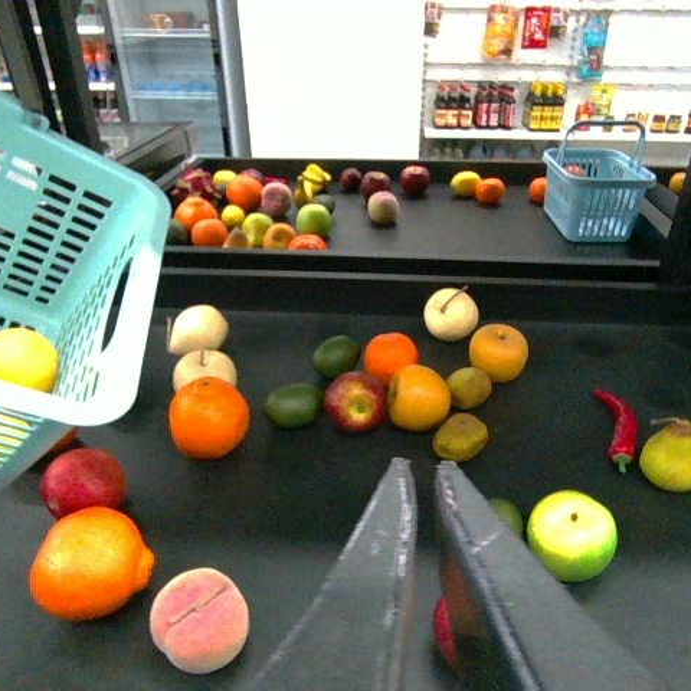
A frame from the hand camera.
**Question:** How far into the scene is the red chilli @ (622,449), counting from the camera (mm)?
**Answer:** ~707 millimeters.

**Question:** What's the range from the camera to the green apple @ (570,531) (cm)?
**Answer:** ~55.4 centimeters.

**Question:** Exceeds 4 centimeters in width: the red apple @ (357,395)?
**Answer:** Yes.

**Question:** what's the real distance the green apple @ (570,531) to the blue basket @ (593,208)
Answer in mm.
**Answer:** ~969 millimeters.

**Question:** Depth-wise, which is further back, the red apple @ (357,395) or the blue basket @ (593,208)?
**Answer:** The blue basket.

